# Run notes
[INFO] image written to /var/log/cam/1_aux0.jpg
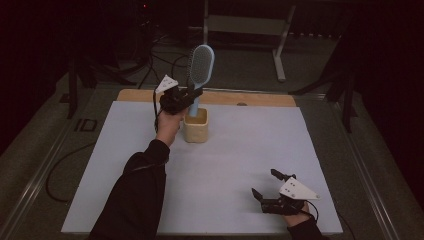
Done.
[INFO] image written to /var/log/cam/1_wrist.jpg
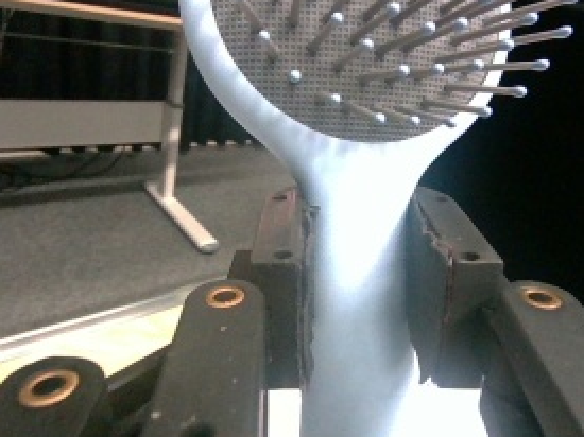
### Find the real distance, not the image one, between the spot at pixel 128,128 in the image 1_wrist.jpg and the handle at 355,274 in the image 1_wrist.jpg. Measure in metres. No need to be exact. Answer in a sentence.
The distance of the spot at pixel 128,128 in the image 1_wrist.jpg from the handle at 355,274 in the image 1_wrist.jpg is about 1.70 meters.

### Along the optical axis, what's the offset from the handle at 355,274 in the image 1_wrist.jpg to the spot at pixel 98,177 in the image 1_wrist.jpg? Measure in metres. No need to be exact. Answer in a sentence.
The extra depth of the spot at pixel 98,177 in the image 1_wrist.jpg over the handle at 355,274 in the image 1_wrist.jpg is 1.82 meters.

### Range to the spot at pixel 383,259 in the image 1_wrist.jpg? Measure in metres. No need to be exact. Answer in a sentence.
The depth at the spot at pixel 383,259 in the image 1_wrist.jpg is 0.09 meters.

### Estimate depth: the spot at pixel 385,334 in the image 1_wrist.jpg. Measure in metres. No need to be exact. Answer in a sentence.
The range from the camera to the spot at pixel 385,334 in the image 1_wrist.jpg is 0.10 meters.

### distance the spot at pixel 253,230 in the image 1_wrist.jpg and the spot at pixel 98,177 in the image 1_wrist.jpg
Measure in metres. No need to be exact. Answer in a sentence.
From the spot at pixel 253,230 in the image 1_wrist.jpg to the spot at pixel 98,177 in the image 1_wrist.jpg it is 0.69 meters.

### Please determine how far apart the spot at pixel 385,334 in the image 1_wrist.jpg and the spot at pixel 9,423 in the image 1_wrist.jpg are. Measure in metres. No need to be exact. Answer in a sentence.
Going straight from the spot at pixel 385,334 in the image 1_wrist.jpg to the spot at pixel 9,423 in the image 1_wrist.jpg covers 0.07 meters.

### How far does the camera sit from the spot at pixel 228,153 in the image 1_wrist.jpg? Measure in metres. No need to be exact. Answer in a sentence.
The depth of the spot at pixel 228,153 in the image 1_wrist.jpg is 2.44 meters.

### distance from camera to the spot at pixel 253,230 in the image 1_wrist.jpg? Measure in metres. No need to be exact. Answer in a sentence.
The estimated depth of the spot at pixel 253,230 in the image 1_wrist.jpg from the camera is 1.80 meters.

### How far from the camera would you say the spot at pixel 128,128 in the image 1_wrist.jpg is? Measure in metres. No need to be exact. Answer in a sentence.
Relative to the camera, the spot at pixel 128,128 in the image 1_wrist.jpg sits at a depth of 1.65 meters.

